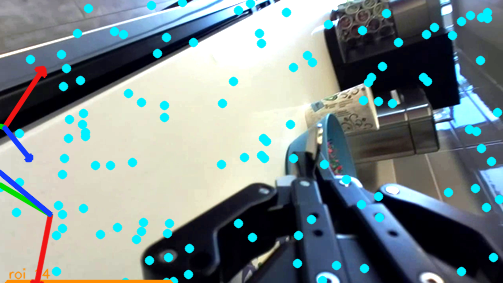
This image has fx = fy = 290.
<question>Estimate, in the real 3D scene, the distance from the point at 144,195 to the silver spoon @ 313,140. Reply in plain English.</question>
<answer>It's about 10.8 cm.</answer>
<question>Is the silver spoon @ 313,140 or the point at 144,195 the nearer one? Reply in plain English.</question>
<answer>The silver spoon @ 313,140 is the nearer one.</answer>
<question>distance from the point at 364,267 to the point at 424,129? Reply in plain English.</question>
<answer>I get 67.6 cm.</answer>
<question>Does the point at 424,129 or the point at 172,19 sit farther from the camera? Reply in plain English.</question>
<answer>the point at 424,129</answer>
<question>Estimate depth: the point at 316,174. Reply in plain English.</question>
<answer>14.5 cm from the camera.</answer>
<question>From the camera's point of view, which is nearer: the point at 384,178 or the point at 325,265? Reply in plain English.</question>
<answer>It's the point at 325,265.</answer>
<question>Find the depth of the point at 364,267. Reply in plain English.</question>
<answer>I'd say 8.2 cm.</answer>
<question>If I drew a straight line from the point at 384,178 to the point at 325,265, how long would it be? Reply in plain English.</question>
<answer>roughly 92.2 cm</answer>
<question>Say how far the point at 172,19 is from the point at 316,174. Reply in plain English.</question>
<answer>Somewhere around 24.6 cm.</answer>
